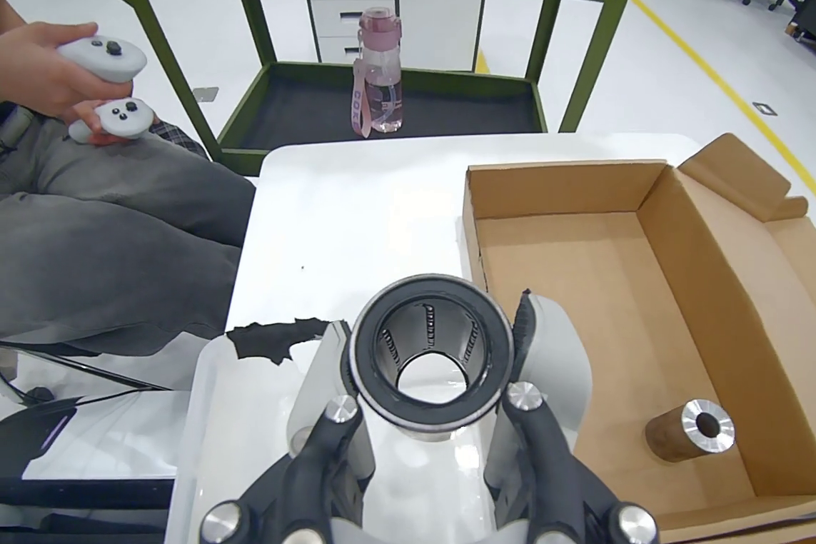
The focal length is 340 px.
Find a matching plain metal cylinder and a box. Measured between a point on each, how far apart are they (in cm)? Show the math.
Matching plain metal cylinder: at (696, 428), depth ≈ 23.0 cm
Box: at (693, 279), depth ≈ 31.5 cm
Difference in the image plane ≈ 13.1 cm
Depth difference = 31.5 - 23.0 = 8.5 cm
Straight-line distance = sqrt(difference in the image plane^2 + depth difference^2) = sqrt(13.1^2 + 8.5^2) = 15.6 cm
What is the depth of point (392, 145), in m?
0.443
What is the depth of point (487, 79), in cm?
79.9
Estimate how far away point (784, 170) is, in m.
1.420
